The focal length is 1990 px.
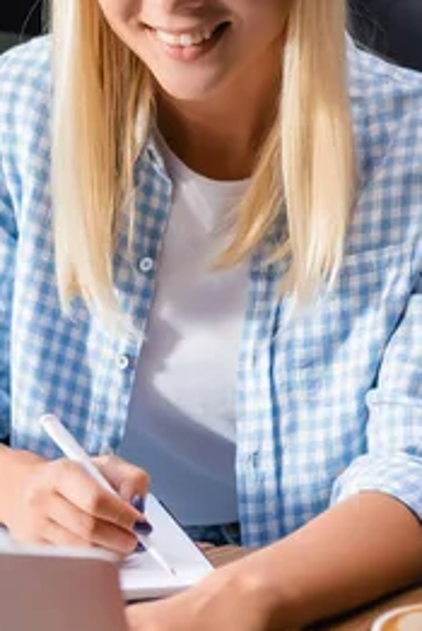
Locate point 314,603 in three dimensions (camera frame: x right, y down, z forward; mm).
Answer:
(68, 189, 1322)

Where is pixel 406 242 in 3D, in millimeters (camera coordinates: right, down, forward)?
(159, -60, 1633)

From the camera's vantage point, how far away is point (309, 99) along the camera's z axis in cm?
163

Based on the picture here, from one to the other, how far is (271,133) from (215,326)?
0.17 metres

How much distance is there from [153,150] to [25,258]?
0.15m

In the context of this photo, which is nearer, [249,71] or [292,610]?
[292,610]

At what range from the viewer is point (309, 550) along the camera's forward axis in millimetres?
1351

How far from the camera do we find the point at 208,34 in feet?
5.26

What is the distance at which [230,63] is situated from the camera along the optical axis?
1625 mm

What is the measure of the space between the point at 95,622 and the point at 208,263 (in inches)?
31.2

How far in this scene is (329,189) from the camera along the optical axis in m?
1.63

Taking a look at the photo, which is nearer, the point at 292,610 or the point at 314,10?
the point at 292,610

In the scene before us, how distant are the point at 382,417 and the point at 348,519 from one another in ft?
0.53

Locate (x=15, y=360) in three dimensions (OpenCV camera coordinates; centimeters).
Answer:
(-17, 4, 174)

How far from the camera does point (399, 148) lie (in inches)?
65.6

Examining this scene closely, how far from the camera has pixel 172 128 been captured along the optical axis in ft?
5.84

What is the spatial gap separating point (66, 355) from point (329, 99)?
0.32 meters

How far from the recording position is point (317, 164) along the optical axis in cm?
163

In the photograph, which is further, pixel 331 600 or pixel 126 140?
pixel 126 140

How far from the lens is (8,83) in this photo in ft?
5.82

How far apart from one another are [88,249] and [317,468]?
0.87ft
